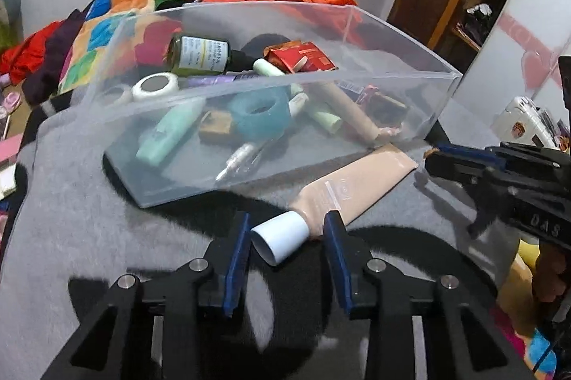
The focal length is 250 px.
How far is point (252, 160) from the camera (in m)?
0.138
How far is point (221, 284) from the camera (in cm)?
7.1
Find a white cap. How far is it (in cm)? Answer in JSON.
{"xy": [283, 236], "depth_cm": 11.3}
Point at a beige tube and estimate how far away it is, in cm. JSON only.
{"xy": [352, 184], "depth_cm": 15.0}
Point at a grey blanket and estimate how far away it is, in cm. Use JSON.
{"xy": [86, 225], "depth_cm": 11.0}
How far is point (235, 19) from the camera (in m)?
0.213
